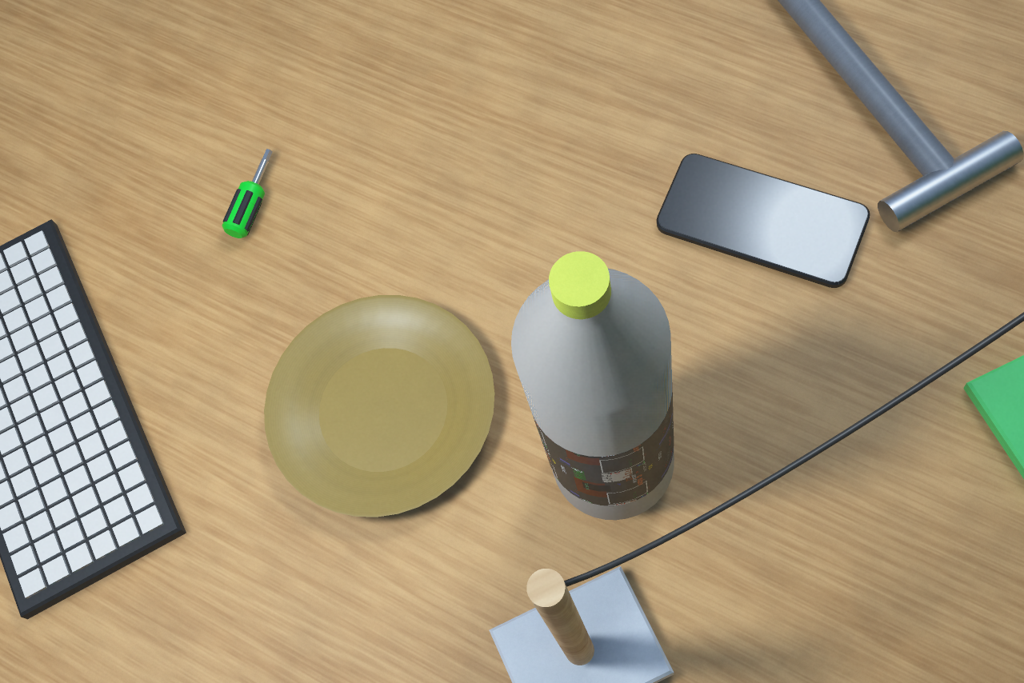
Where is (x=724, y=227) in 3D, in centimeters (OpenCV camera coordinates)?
(16.2, -8.7, 93.9)

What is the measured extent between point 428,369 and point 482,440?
7.9cm

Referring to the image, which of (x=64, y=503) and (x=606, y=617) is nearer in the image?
(x=606, y=617)

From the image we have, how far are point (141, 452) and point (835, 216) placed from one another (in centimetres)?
55.4

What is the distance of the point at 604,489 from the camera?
2.620 feet

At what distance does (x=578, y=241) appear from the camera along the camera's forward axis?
0.960 m

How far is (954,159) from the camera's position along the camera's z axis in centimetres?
92.1

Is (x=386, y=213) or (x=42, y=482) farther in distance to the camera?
(x=386, y=213)

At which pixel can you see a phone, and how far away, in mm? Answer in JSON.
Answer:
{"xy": [764, 220], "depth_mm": 937}

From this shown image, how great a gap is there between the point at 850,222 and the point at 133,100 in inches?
24.13

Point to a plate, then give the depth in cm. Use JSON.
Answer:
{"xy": [379, 405], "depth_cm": 92.5}

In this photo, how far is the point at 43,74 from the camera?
109.1 cm

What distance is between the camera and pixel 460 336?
36.35 inches

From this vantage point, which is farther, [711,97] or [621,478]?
[711,97]

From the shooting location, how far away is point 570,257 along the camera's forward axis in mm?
609

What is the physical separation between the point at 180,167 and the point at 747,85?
0.476m

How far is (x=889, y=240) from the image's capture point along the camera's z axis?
3.039 feet

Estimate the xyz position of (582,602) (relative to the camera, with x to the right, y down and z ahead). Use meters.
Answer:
(0.048, 0.178, 0.839)

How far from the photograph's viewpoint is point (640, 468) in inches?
30.42
